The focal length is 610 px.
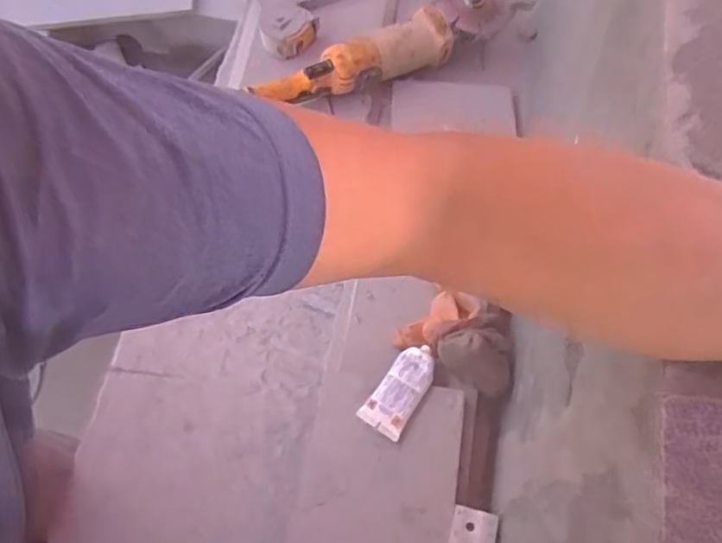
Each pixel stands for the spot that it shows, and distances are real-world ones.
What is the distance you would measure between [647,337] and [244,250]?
0.575ft

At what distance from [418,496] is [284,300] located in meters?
0.287

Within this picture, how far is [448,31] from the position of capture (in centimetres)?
81.7

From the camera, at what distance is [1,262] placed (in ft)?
0.536

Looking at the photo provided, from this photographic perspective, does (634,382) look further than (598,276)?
Yes

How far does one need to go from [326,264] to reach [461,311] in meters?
0.430

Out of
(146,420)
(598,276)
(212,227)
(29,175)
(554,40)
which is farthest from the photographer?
(554,40)

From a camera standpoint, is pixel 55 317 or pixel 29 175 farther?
pixel 55 317

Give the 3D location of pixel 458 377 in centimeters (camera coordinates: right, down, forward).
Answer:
(9.9, 10.7, 61.7)

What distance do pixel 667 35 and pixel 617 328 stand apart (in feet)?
0.642

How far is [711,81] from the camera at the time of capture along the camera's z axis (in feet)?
1.121

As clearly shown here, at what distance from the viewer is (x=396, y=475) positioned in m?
0.573

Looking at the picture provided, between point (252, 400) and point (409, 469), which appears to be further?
point (252, 400)

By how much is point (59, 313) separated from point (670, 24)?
35.7 centimetres

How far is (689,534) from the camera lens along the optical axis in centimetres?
24.5

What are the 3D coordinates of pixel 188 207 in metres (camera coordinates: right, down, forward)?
(-0.051, -0.019, 0.181)

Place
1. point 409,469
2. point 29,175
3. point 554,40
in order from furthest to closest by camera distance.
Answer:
1. point 554,40
2. point 409,469
3. point 29,175

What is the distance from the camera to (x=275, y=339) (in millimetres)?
733

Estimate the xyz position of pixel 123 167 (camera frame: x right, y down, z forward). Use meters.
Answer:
(-0.069, -0.030, 0.176)

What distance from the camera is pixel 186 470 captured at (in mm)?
666

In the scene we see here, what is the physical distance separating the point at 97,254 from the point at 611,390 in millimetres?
275

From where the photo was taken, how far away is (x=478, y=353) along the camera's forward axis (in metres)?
0.588

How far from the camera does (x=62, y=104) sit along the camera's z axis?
0.167 meters
